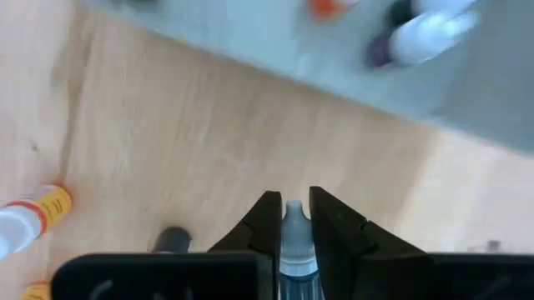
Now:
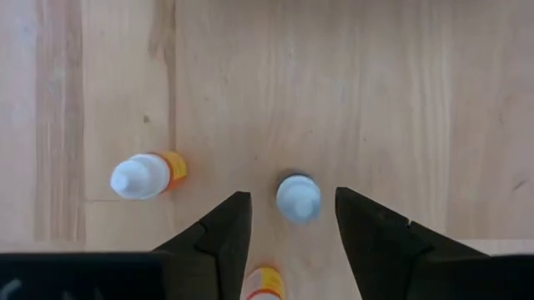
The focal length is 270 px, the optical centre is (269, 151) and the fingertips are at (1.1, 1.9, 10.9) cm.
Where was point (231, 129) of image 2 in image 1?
[128, 179]
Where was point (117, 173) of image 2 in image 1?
out of view
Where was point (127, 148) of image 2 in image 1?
[8, 169]
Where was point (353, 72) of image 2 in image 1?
[257, 157]
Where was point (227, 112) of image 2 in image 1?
[127, 162]
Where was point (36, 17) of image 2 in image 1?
out of view
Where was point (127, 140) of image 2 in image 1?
[9, 161]
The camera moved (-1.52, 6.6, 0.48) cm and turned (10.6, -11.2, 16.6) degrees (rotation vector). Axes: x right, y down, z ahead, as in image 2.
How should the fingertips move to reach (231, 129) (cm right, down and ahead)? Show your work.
Same point in image 1: (128, 179)
Lens distortion: small
Corrected for the turn = (128, 179) rotated by (-10.6, 11.2, -16.6) degrees = (204, 258)
Disparity in y = 258 - 129 = 129 px
Pixels from centre = 258 - 151 = 107 px
Depth = (focal length × move down - pixels from centre × move ahead) / disparity = (270 × 6.6 - 107 × 0.48) / 129 = (1782 - 51.36) / 129 = 1730.64 / 129 = 13.4 cm
Right of the camera = (x - centre x) × depth / focal length = (231 - 269) × 13.4 / 270 = -1.9 cm
Down from the camera = (y - centre y) × depth / focal length = (129 - 151) × 13.4 / 270 = -1.1 cm
Offset = (right, down, depth) - fingertips = (-1.9, -1.1, 13.4) - (1.1, 1.9, 10.9) = (-3.0, -3.0, 2.5) cm
Would closing now pinch that exact spot? no
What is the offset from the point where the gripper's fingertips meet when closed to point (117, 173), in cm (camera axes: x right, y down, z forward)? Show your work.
Same point in image 1: out of view, so can't triangulate
Estimated depth ≈ 9.6 cm
Right of the camera = (x - centre x) × depth / focal length = (117 - 269) × 9.6 / 270 = -5.4 cm
Down from the camera = (y - centre y) × depth / focal length = (173 - 151) × 9.6 / 270 = 0.8 cm
Offset = (right, down, depth) - fingertips = (-5.4, 0.8, 9.6) - (1.1, 1.9, 10.9) = (-6.5, -1.1, -1.3) cm
Would closing now pinch that exact spot? no
